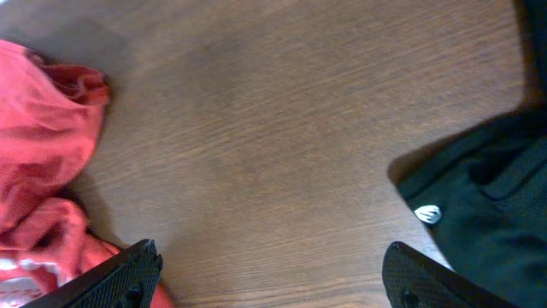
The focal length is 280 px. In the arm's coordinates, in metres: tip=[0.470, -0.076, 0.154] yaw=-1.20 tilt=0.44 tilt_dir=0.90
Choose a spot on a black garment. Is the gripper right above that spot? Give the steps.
Black garment: pixel (481, 180)
Where the gripper would land: (313, 183)
Gap right in the picture ≈ 0.128 m
Gap up in the picture ≈ 0.010 m
Picture right, in the arm's axes = (cos(yaw), sin(yaw)) = (cos(-1.20), sin(-1.20)) = (0.362, -0.932)
Picture up, in the arm's axes = (-sin(yaw), cos(yaw)) = (0.932, 0.362)
Move = gap right × picture right + gap up × picture up = 0.128 × (0.362, -0.932) + 0.010 × (0.932, 0.362) = (0.056, -0.116) m
Goal = tip + move = (0.470, -0.076) + (0.056, -0.116) = (0.526, -0.192) m
Length of the move = √(0.056² + (-0.116)²) = 0.129 m
Lined up (within 0.02 m)? 0.129 ≥ 0.02, so no
